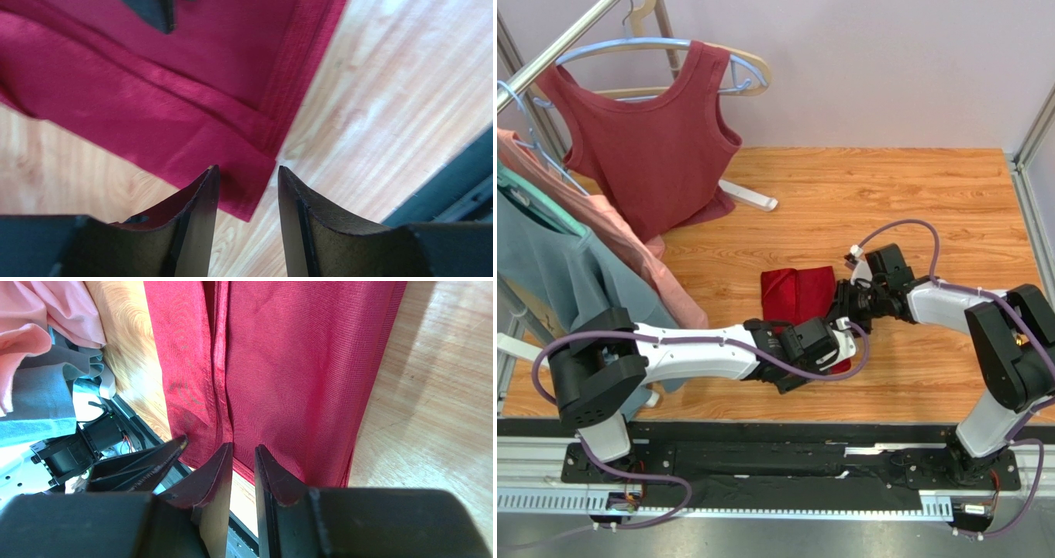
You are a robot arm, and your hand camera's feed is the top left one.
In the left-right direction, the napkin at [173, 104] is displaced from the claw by 5 cm left.
